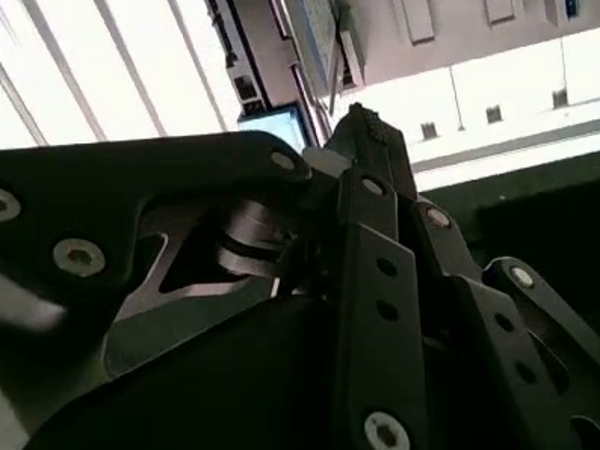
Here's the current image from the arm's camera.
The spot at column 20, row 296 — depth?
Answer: 7.1 cm
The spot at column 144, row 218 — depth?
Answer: 9.1 cm
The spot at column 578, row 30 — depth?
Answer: 31.4 cm
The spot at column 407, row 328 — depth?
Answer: 8.4 cm
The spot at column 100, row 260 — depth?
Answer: 7.7 cm
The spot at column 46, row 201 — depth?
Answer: 8.1 cm
